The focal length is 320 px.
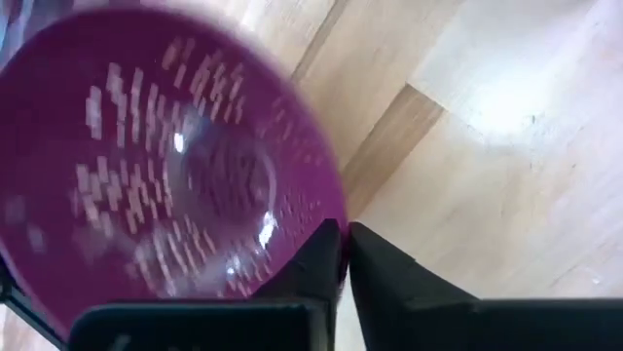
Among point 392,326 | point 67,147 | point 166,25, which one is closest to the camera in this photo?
point 392,326

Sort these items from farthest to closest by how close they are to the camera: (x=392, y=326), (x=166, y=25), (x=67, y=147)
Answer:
(x=67, y=147) → (x=166, y=25) → (x=392, y=326)

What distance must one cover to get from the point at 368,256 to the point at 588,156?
0.387ft

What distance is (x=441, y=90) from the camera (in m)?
0.139

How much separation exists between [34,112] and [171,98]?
0.170 ft

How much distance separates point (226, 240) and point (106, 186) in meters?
0.062

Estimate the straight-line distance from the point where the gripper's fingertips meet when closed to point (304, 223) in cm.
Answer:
2.9

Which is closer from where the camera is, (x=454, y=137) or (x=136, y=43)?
(x=136, y=43)

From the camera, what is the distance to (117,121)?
14.1 cm

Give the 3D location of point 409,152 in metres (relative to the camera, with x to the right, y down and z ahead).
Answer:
(0.045, -0.012, 0.148)

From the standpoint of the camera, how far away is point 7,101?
0.118 meters

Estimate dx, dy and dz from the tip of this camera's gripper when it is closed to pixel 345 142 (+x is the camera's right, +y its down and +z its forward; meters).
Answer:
(0.005, -0.036, 0.045)

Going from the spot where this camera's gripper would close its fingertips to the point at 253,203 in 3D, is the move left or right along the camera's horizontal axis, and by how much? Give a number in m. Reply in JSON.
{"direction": "left", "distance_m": 0.039}

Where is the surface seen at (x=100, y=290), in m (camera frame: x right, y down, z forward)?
(-0.096, 0.050, 0.140)

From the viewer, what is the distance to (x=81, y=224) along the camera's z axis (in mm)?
144

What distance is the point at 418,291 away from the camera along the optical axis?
61mm

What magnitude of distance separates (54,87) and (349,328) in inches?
7.09

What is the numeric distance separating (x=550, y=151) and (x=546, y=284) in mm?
63

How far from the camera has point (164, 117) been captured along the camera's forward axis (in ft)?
0.472

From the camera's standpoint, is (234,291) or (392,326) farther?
(234,291)

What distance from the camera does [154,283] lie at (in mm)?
149

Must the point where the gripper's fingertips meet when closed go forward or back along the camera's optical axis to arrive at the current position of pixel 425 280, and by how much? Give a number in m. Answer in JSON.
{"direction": "back", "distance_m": 0.045}

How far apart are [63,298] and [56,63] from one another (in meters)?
0.095

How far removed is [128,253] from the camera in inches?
5.92

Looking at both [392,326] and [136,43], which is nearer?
[392,326]

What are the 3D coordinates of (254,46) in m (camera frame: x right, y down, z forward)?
(-0.029, -0.065, 0.155)

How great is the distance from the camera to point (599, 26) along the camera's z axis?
0.395 feet
